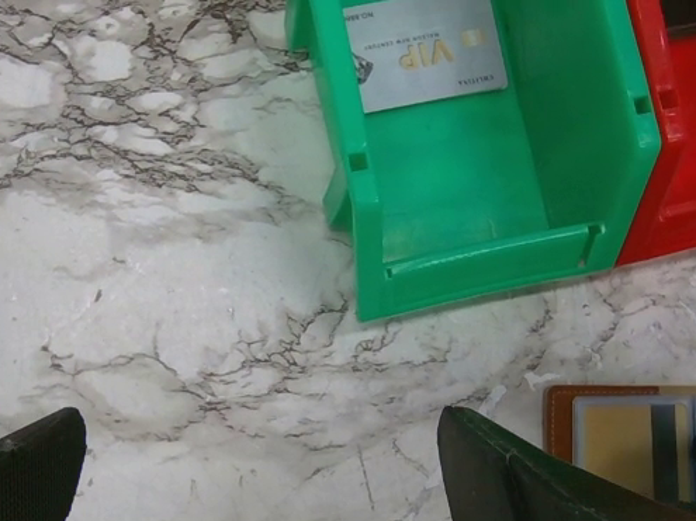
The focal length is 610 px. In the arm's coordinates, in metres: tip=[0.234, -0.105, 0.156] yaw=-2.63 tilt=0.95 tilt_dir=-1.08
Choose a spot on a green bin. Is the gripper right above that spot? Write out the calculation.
Green bin: at (485, 188)
Going straight down, the gripper lands at: (260, 405)
Error right in the image ≈ 0.111 m
Error up in the image ≈ 0.108 m
Image right, in the arm's axes = (cos(yaw), sin(yaw)) = (cos(-2.63), sin(-2.63)) = (-0.872, -0.490)
Image up, in the arm's axes = (-sin(yaw), cos(yaw)) = (0.490, -0.872)
Move = error right × image right + error up × image up = 0.111 × (-0.872, -0.490) + 0.108 × (0.490, -0.872) = (-0.044, -0.149) m
Goal = tip + move = (0.234, -0.105) + (-0.044, -0.149) = (0.190, -0.254) m
Length of the move = √((-0.044)² + (-0.149)²) = 0.155 m
Lined up (within 0.02 m)? 0.155 ≥ 0.02, so no
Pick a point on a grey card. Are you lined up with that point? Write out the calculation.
Grey card: at (428, 56)
Going straight down, the gripper lands at: (260, 405)
Error right in the image ≈ 0.082 m
Error up in the image ≈ 0.172 m
Image right, in the arm's axes = (cos(yaw), sin(yaw)) = (cos(-2.63), sin(-2.63)) = (-0.872, -0.490)
Image up, in the arm's axes = (-sin(yaw), cos(yaw)) = (0.490, -0.872)
Move = error right × image right + error up × image up = 0.082 × (-0.872, -0.490) + 0.172 × (0.490, -0.872) = (0.013, -0.190) m
Goal = tip + move = (0.234, -0.105) + (0.013, -0.190) = (0.247, -0.295) m
Length of the move = √(0.013² + (-0.190)²) = 0.190 m
Lined up (within 0.02 m)? 0.190 ≥ 0.02, so no
